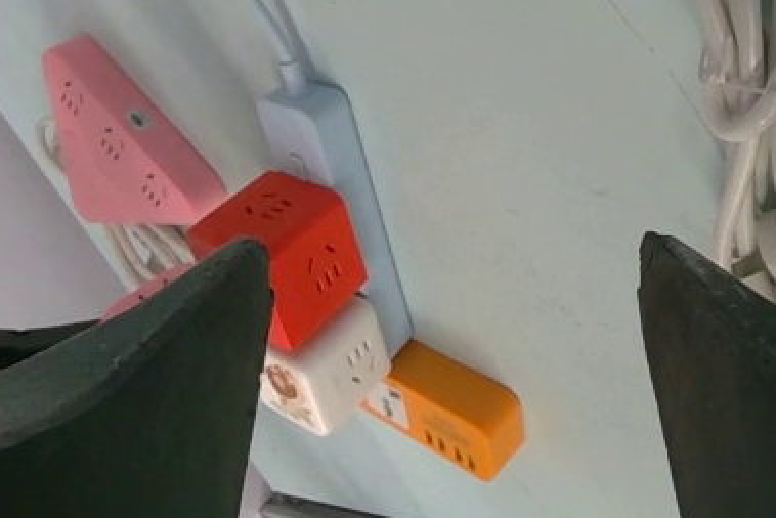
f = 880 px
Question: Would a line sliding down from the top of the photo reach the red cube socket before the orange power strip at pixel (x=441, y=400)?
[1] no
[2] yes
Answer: 2

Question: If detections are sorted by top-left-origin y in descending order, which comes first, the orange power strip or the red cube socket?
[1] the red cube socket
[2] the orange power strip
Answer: 2

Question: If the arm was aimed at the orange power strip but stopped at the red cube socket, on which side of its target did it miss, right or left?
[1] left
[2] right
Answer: 1

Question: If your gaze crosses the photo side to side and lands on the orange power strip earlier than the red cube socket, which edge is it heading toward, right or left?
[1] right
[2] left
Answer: 2

